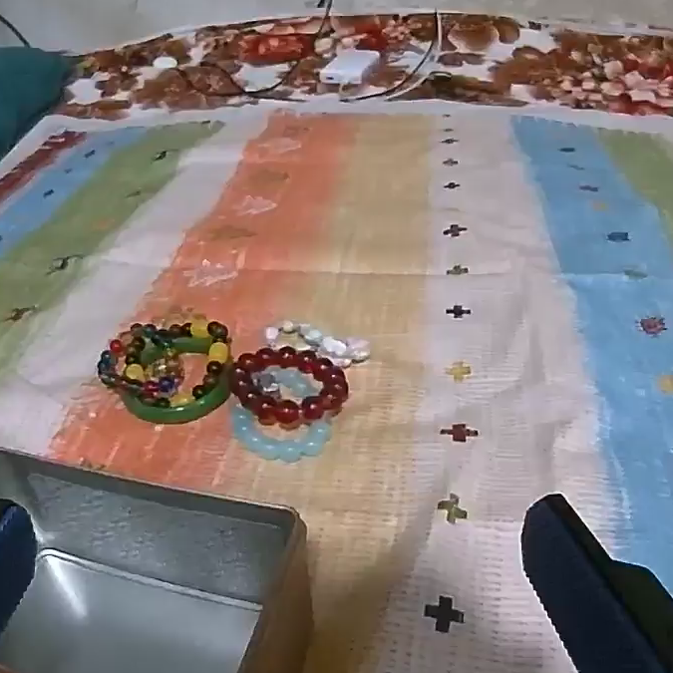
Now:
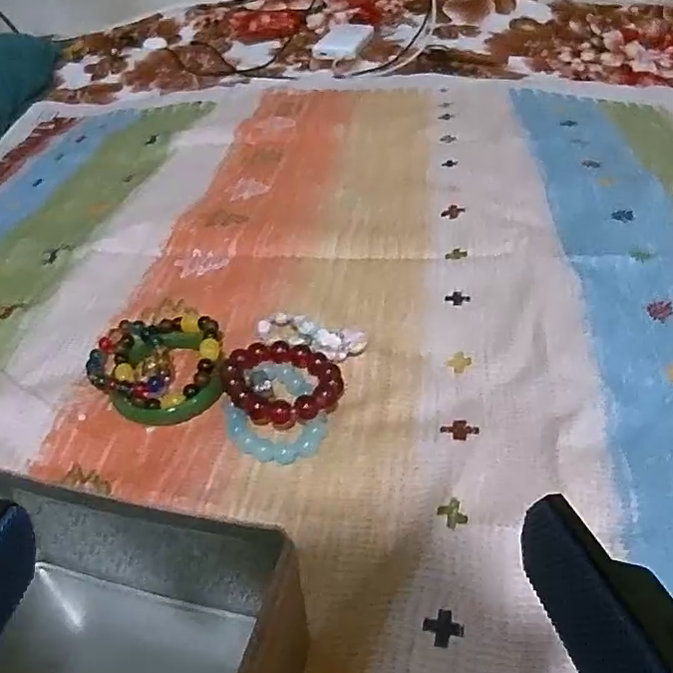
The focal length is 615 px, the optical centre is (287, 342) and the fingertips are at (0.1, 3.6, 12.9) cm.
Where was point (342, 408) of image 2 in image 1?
[346, 411]
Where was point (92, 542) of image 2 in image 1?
[103, 527]
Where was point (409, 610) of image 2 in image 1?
[410, 599]
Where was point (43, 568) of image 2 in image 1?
[52, 556]
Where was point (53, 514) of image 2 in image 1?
[66, 499]
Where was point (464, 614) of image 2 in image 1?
[463, 602]
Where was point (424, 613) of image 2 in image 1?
[425, 601]
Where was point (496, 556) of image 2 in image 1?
[493, 549]
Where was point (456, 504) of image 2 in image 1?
[455, 500]
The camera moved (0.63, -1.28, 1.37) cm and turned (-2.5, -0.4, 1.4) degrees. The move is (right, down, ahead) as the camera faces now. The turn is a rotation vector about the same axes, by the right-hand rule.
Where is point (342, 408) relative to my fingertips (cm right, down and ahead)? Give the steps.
Match in image 1: (346, 411)
Lens distortion: small
Without the rotation = (346, 411) rotated by (2.5, 0.4, -1.4) degrees = (351, 382)
Disparity in y = 382 - 408 = -26 px
Pixels from centre = 382 - 342 = 40 px
Depth = (focal length * move down - pixels from centre * move ahead) / disparity = (615 * (-1.28) - 40 * 1.37) / (-26) = (-787.2 - 54.8) / (-26) = -842 / (-26) = 32.4 cm
Right of the camera = (x - centre x) * depth / focal length = (342 - 287) * 32.4 / 615 = 2.9 cm
Down from the camera = (y - centre y) * depth / focal length = (408 - 342) * 32.4 / 615 = 3.5 cm
Offset = (right, down, depth) - fingertips = (2.9, 3.5, 32.4) - (0.1, 3.6, 12.9) = (2.8, -0.1, 19.5) cm
Between the fingers? no
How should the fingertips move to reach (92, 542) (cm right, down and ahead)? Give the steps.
Match in image 1: (103, 527)
Lens distortion: too large to triangulate
Depth by eye ≈ 23.8 cm
Right of the camera ≈ -8.2 cm
Down from the camera ≈ 8.4 cm
Offset = (right, down, depth) - fingertips = (-8.2, 8.4, 23.8) - (0.1, 3.6, 12.9) = (-8.3, 4.8, 10.9) cm
Between the fingers? no
